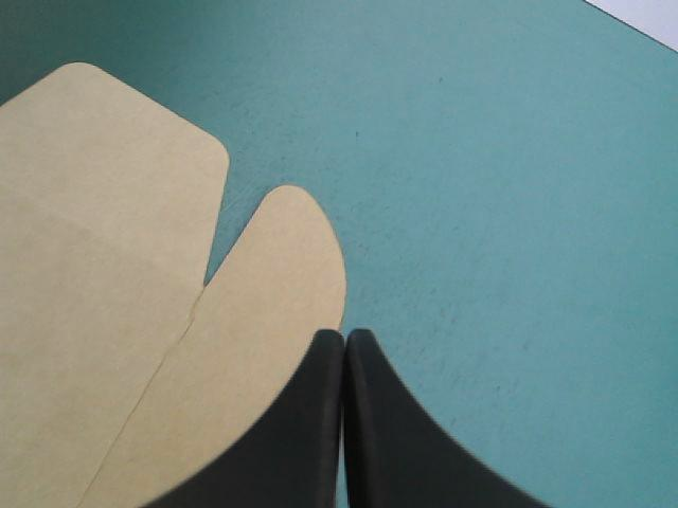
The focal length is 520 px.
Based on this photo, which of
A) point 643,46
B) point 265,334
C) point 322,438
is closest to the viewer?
point 322,438

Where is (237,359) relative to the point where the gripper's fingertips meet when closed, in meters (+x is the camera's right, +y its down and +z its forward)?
(-0.064, 0.050, 0.208)

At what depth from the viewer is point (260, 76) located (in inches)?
15.37

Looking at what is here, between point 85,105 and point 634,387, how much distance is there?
456 mm

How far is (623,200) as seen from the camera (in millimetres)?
454

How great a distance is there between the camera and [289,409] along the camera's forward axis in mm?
84

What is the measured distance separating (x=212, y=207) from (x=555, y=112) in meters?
0.30

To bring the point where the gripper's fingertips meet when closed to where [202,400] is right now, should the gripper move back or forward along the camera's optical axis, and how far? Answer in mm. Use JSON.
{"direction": "forward", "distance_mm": 195}

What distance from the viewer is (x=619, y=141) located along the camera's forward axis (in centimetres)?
46.2

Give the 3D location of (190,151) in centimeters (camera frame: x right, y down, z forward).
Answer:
(-9.9, -5.2, 35.2)

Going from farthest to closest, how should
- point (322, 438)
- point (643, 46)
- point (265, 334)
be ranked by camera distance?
1. point (643, 46)
2. point (265, 334)
3. point (322, 438)

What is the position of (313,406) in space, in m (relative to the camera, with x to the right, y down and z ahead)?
(-0.004, 0.029, 0.085)

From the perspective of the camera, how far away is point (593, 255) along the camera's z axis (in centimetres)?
43.7

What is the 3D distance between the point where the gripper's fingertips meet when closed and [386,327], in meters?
0.27

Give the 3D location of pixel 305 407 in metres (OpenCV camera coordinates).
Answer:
(-0.005, 0.029, 0.085)

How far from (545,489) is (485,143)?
0.27 meters

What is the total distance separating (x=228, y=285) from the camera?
13.47 inches

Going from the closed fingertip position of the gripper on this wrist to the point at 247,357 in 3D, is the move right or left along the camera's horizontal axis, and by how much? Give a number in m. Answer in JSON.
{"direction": "left", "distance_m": 0.059}

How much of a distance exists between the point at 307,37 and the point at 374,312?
21.6 centimetres

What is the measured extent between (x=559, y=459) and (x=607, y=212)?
0.672 feet

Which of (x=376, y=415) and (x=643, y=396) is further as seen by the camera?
(x=643, y=396)

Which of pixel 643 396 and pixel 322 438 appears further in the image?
pixel 643 396

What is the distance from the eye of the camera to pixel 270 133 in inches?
15.19

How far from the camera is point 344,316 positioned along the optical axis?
0.38 meters

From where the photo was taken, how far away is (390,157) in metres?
0.41

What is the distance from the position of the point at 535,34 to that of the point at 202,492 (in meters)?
0.48
